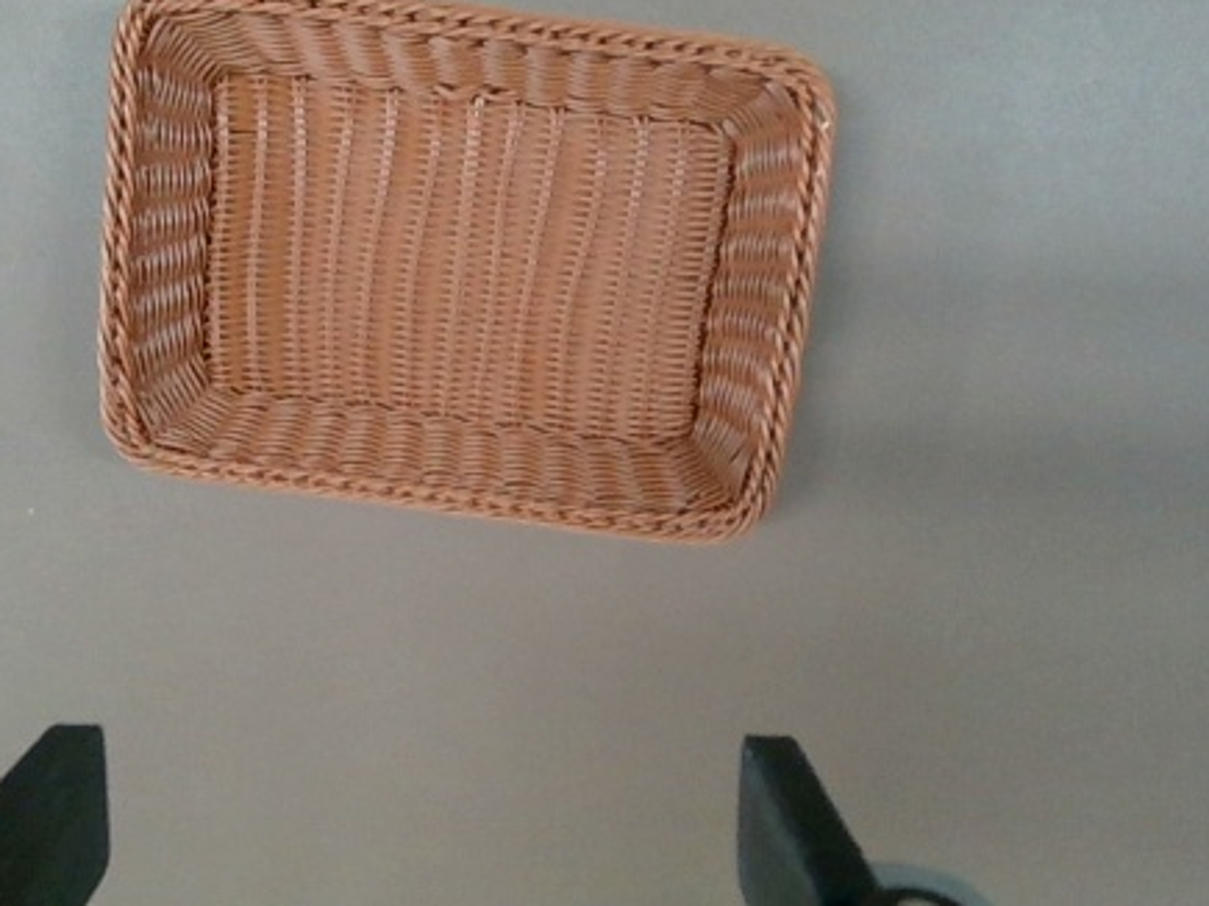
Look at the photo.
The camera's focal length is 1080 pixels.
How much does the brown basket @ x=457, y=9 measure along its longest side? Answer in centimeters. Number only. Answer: 34.2
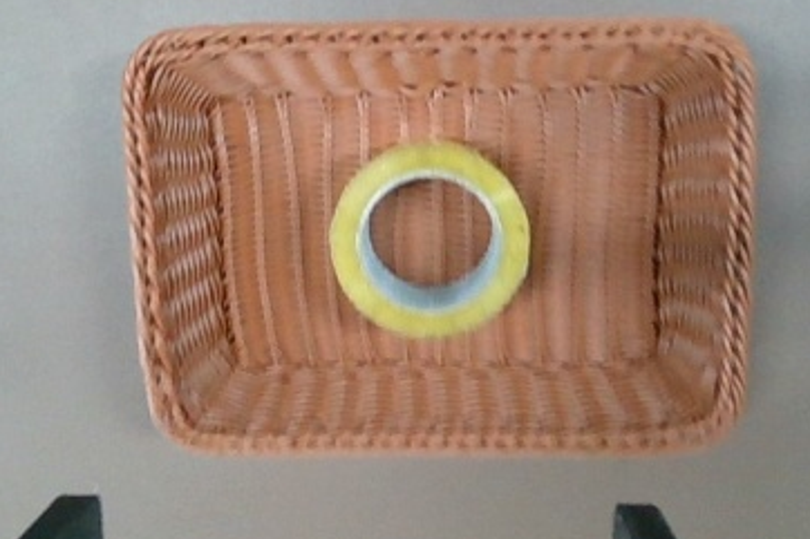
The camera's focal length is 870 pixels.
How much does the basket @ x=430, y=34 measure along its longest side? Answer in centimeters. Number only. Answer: 34.4
